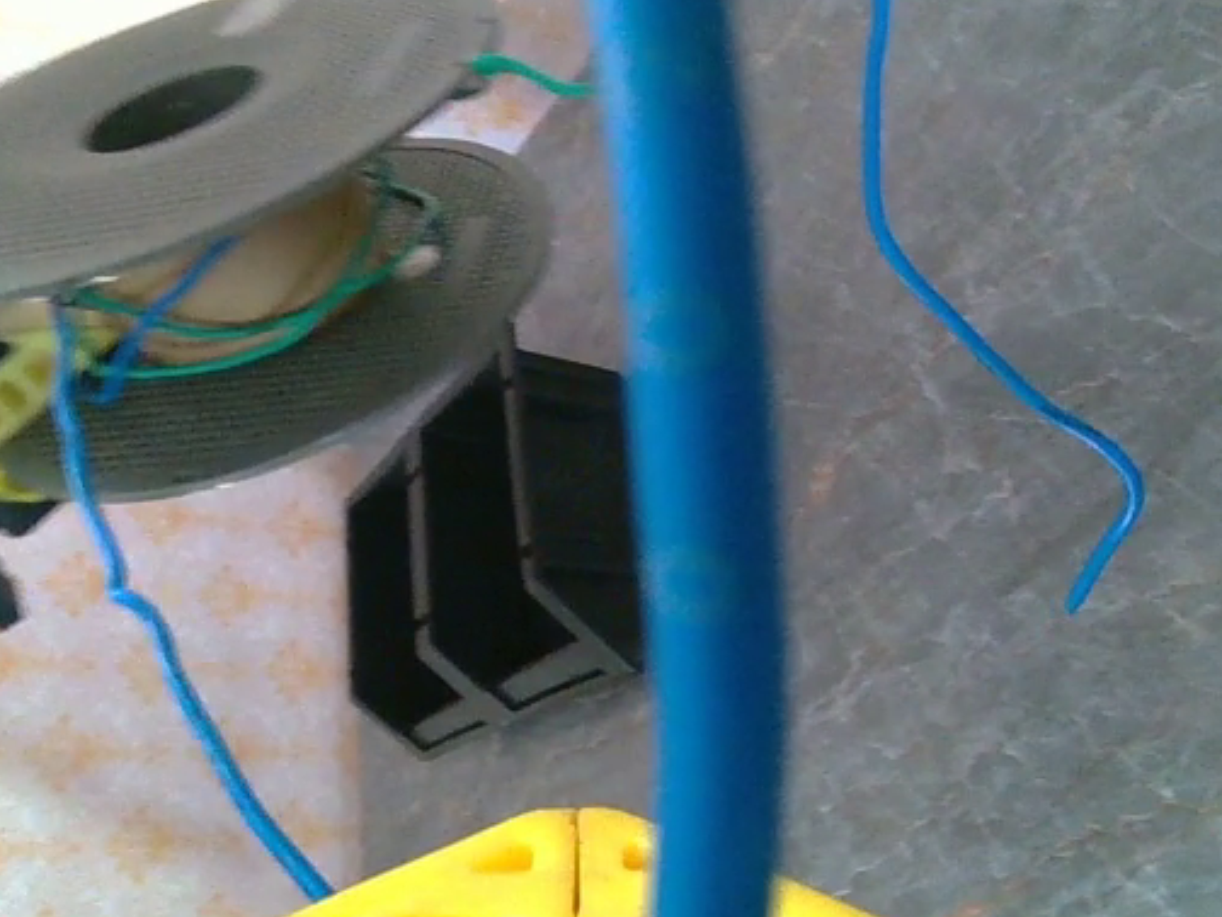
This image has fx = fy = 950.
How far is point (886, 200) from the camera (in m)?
0.383
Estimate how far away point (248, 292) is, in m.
0.272
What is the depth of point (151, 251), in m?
0.217
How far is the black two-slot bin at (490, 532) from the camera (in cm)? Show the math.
Physical size ≈ 19.6 cm
Opposite edges: (480, 369), (500, 725)
Apparent size = sqrt((500 - 480)^2 + (725 - 369)^2) = 357 px
Distance from the camera = focal length * physical size / apparent size = 950 * 19.6 / 357 = 52.2 cm
